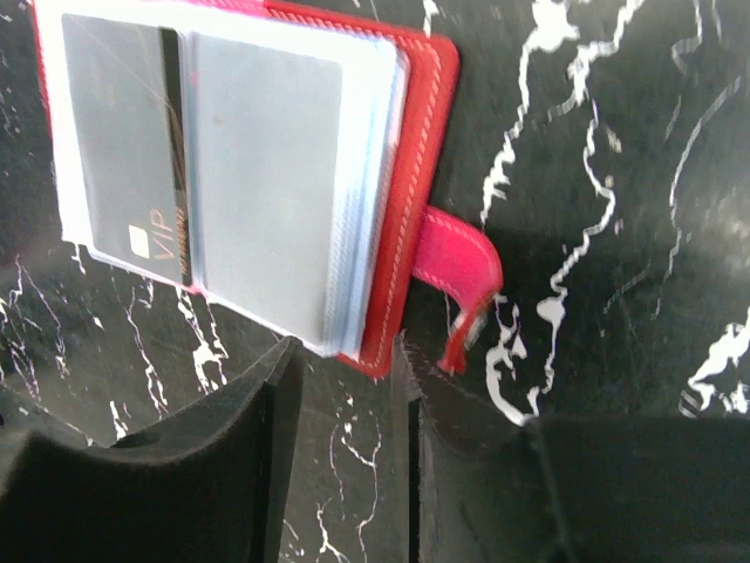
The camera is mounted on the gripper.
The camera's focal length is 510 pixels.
how far forward must the claw go to be level with the grey credit card at (123, 55) 76 mm
Relative to my fingertips, how far to the side is the grey credit card at (123, 55)? 69 mm to the left
